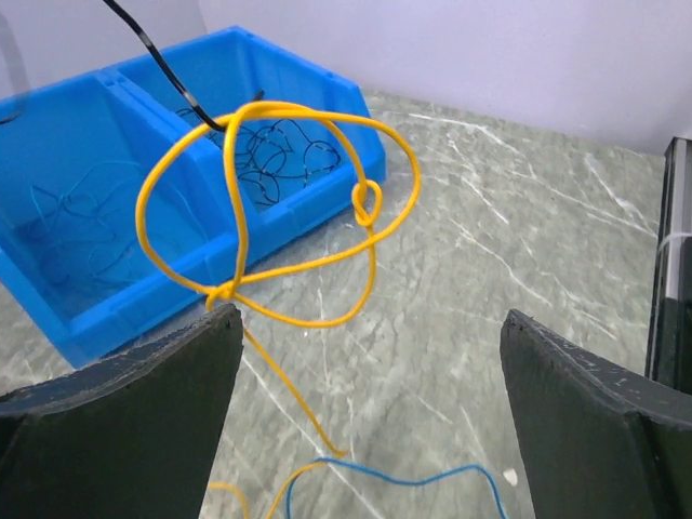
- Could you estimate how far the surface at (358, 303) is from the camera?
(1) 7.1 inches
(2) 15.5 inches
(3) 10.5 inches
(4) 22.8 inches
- (2)
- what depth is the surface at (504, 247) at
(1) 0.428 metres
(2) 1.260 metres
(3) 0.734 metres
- (1)
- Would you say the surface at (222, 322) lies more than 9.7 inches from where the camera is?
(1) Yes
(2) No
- (2)
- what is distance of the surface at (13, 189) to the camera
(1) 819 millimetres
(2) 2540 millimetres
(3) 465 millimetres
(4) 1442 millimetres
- (3)
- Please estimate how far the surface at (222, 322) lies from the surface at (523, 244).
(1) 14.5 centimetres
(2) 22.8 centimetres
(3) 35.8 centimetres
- (3)
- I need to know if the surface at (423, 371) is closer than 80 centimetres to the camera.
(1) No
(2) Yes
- (2)
